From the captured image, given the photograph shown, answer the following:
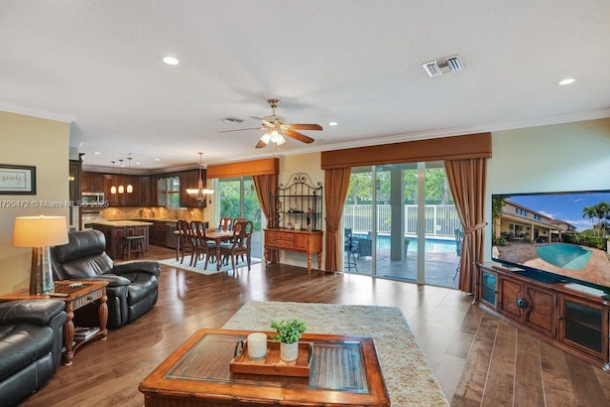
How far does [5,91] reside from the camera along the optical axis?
128 inches

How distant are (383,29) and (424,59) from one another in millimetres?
626

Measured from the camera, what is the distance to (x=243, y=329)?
3.51 m

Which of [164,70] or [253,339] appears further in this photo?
[164,70]

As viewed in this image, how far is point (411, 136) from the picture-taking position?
5.33 meters

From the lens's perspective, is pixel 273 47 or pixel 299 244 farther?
pixel 299 244

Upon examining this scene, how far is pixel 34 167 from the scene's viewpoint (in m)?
3.83

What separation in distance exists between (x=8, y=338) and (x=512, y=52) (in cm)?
437

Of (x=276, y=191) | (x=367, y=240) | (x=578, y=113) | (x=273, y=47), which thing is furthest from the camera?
(x=276, y=191)

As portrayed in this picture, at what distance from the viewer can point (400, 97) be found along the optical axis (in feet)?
11.5

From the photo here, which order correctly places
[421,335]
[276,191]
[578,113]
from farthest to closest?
[276,191], [578,113], [421,335]

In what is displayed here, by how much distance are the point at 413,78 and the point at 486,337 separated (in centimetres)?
285

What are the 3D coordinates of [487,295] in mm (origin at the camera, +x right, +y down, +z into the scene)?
(2540, 1278, 4277)

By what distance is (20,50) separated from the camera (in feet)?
7.81

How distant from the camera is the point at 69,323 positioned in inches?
111

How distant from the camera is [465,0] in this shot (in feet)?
5.99

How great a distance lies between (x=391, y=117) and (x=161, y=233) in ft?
27.5

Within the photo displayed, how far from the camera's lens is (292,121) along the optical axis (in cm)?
453

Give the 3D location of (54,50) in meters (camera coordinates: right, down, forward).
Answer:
(-1.96, -1.19, 2.39)

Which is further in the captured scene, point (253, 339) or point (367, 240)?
point (367, 240)

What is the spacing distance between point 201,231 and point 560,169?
635 centimetres

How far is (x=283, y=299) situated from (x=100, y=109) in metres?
3.58

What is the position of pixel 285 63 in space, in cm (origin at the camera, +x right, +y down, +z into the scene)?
(-17, -120, 262)
